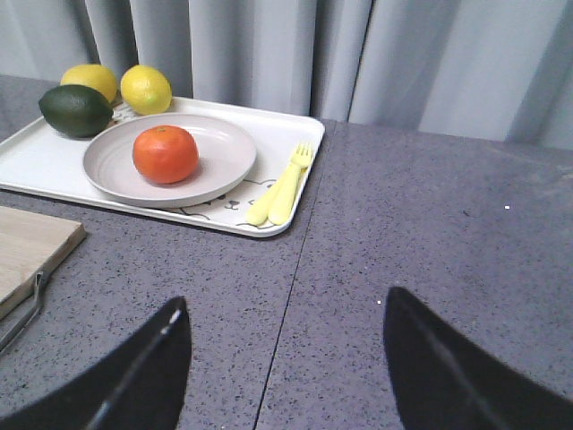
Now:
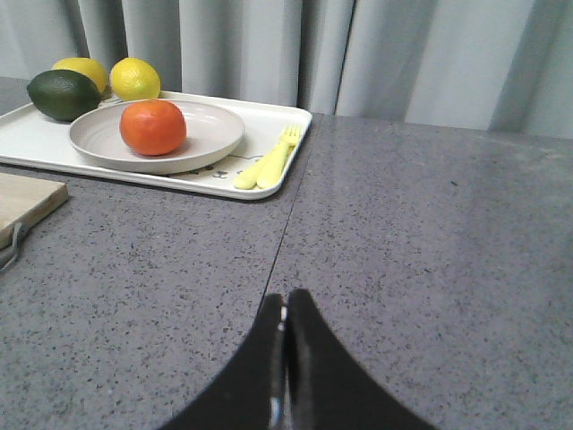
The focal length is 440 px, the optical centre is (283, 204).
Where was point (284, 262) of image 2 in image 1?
[293, 314]
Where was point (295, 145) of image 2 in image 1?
[306, 167]
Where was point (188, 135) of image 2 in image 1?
[200, 158]
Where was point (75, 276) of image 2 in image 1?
[95, 332]
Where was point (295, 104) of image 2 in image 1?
[307, 109]
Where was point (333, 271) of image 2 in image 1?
[341, 327]
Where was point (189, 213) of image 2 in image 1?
[202, 254]
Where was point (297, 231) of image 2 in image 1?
[307, 276]
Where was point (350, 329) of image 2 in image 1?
[355, 397]
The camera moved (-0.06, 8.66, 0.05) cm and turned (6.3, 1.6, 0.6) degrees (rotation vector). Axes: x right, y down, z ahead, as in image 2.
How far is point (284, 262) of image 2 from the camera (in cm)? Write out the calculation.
In image 1: (293, 314)
Lens distortion: small
With the camera's turn undone = (293, 314) rotated by (-6.3, -1.6, -0.6) degrees = (282, 367)
Parallax in y = 367 - 262 = 105 px
Pixels from centre = 367 - 204 = 163 px
Depth = (focal length * move down - pixels from centre * move ahead) / parallax = (440 * 8.66 - 163 * 0.05) / 105 = (3810.4 - 8.15) / 105 = 3802.25 / 105 = 36.2 cm
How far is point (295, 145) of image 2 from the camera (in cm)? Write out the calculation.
In image 1: (306, 167)
Lens distortion: small
With the camera's turn undone = (306, 167) rotated by (-6.3, -1.6, -0.6) degrees = (293, 215)
Parallax in y = 215 - 145 = 70 px
Pixels from centre = 215 - 204 = 11 px
Depth = (focal length * move down - pixels from centre * move ahead) / parallax = (440 * 8.66 - 11 * 0.05) / 70 = (3810.4 - 0.55) / 70 = 3809.85 / 70 = 54.4 cm
